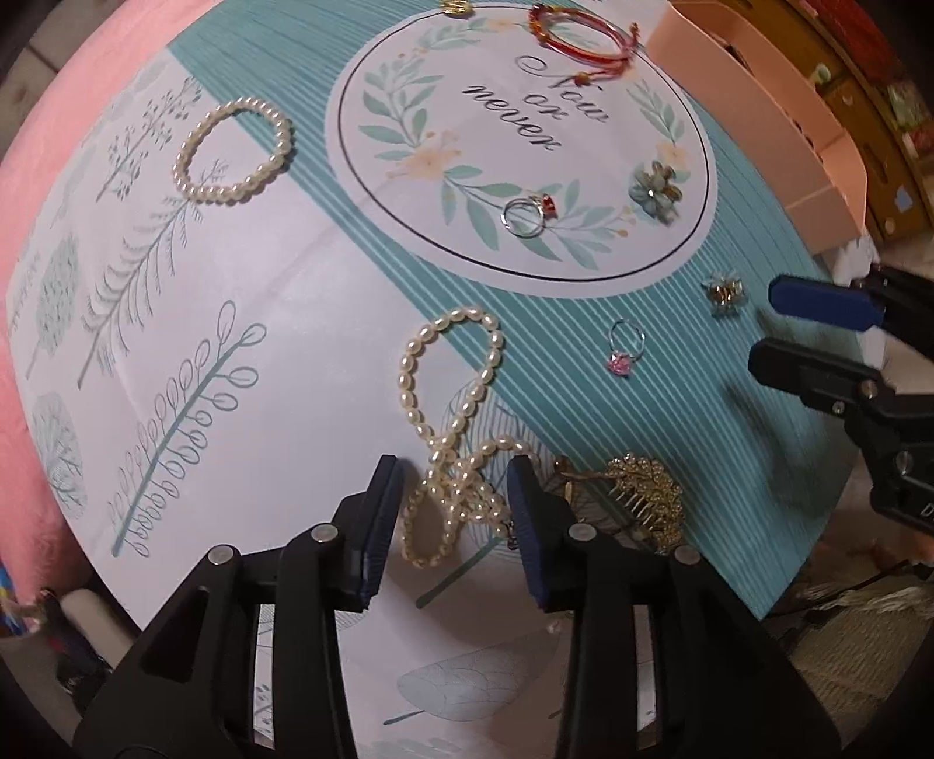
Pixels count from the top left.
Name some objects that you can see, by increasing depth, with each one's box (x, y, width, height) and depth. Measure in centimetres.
flower hair claw clip: [629, 161, 54, 63], 12.4 cm
gold hair comb: [555, 452, 129, 102], 12.7 cm
pearl necklace: [397, 307, 133, 261], 12.8 cm
pink gem ring: [605, 318, 41, 59], 12.9 cm

